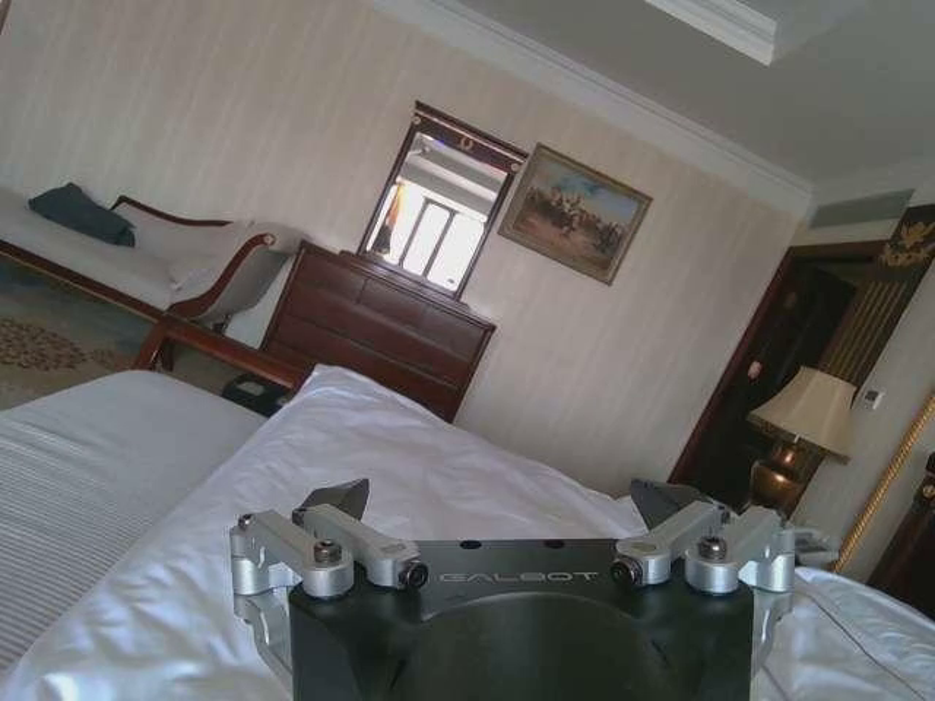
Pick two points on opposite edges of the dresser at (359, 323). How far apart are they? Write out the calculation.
Actual span: about 113.3 cm
Edge pixels: (283, 293), (474, 370)
Apparent span = sqrt((474 - 283)^2 + (370 - 293)^2) = 206 px
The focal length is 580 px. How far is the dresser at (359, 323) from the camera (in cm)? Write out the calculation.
Distance from the camera = focal length * actual span / apparent span = 580 * 113.3 / 206 = 319.0 cm
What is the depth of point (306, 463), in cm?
107.1
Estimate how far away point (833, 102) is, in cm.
268.8
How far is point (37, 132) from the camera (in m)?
3.348
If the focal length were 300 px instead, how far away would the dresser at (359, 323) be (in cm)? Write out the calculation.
Distance from the camera = focal length * actual span / apparent span = 300 * 113.3 / 206 = 165.0 cm
